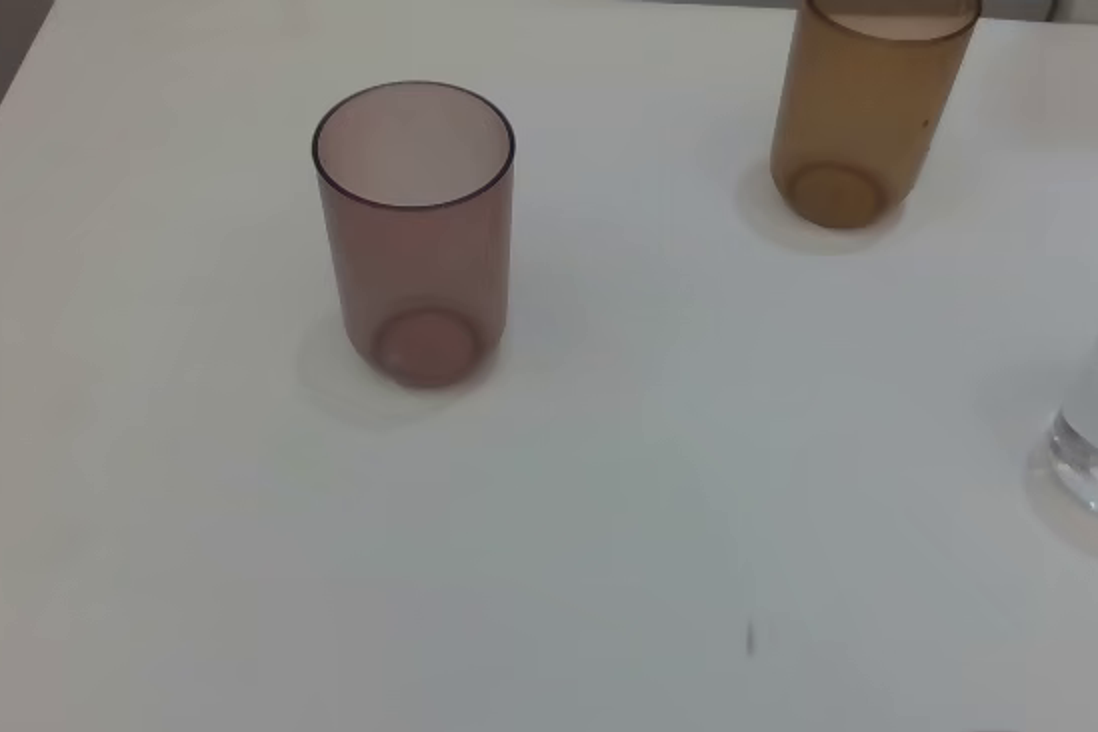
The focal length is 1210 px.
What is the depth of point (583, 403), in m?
0.444
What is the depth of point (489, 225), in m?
0.391
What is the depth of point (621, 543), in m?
0.404
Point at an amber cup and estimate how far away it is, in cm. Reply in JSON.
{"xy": [877, 65], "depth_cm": 44.4}
